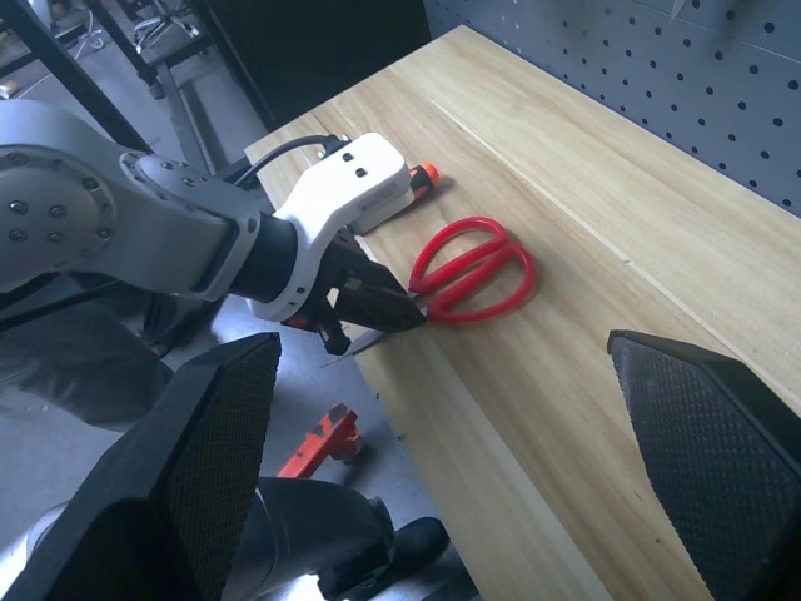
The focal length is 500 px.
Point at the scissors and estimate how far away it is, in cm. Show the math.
Position in the image: (482, 262)
Edge pixels: (427, 301), (517, 243)
Size in pixels = sqrt((517 - 427)^2 + (301 - 243)^2) = 107 px
Real size ≈ 7.7 cm
Distance from the camera = focal length * real size / size in pixels = 500 * 7.7 / 107 = 36.0 cm
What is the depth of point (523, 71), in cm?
47.6
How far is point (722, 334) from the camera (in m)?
0.281
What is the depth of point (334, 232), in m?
0.261
